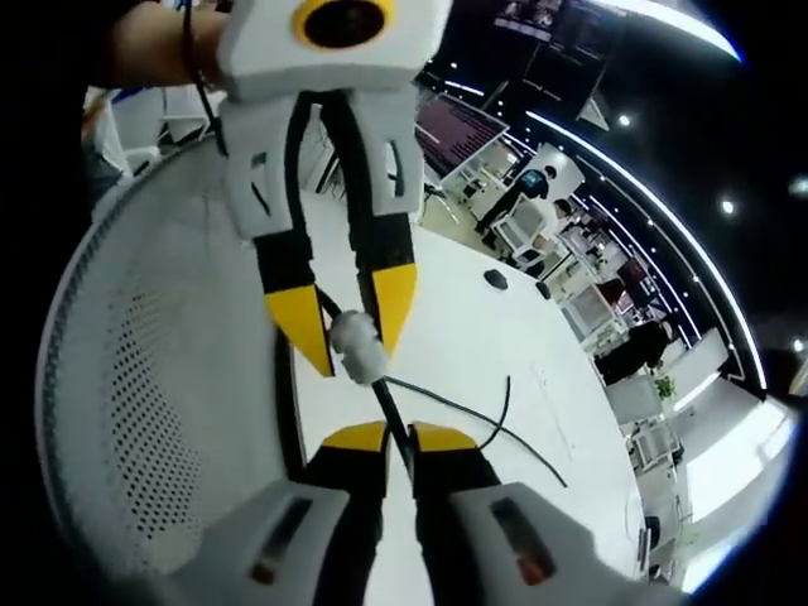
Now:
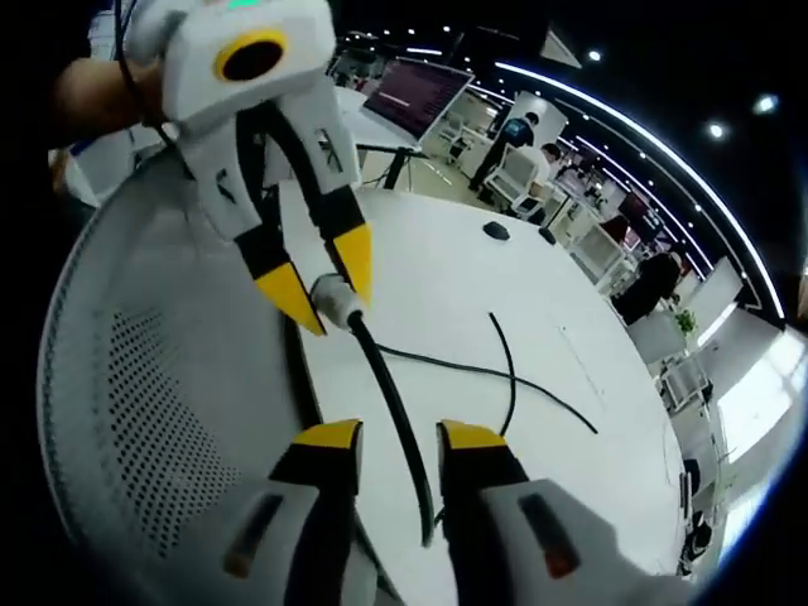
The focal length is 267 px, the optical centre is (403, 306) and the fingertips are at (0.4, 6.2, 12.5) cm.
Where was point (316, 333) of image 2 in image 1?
[322, 373]
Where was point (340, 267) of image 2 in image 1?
[370, 306]
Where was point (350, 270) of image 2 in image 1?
[383, 315]
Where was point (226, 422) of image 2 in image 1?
[213, 431]
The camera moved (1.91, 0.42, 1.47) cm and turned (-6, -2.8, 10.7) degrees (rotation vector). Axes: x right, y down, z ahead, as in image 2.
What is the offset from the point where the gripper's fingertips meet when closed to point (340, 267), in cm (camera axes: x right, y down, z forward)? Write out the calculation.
Same point in image 1: (370, 306)
Lens distortion: small
Without the rotation = (370, 306) rotated by (6, 2.8, -10.7) degrees = (381, 283)
Shift in x = 381 − 340 = 41 px
Pixels from centre = 381 − 403 = -22 px
Depth = (focal length × move right − pixels from centre × move ahead) / shift = (267 × 1.91 − (-22) × 1.47) / 41 = (509.97 − (-32.34)) / 41 = 542.31 / 41 = 13.2 cm
Right of the camera = (x − centre x) × depth / focal length = (340 − 403) × 13.2 / 267 = -3.1 cm
Down from the camera = (y − centre y) × depth / focal length = (267 − 306) × 13.2 / 267 = -1.9 cm
From the fingertips = (right, down, depth) − fingertips = (-3.1, -1.9, 13.2) − (0.4, 6.2, 12.5) = (-3.5, -8.1, 0.7) cm
Between the fingers? no
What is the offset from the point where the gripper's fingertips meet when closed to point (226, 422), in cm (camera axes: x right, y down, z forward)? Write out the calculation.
Same point in image 1: (213, 431)
Lens distortion: too large to triangulate
Estimated depth ≈ 20.9 cm
Right of the camera ≈ -18.0 cm
Down from the camera ≈ 11.8 cm
From the fingertips = (right, down, depth) − fingertips = (-18.0, 11.8, 20.9) − (0.4, 6.2, 12.5) = (-18.4, 5.6, 8.4) cm
Between the fingers? no
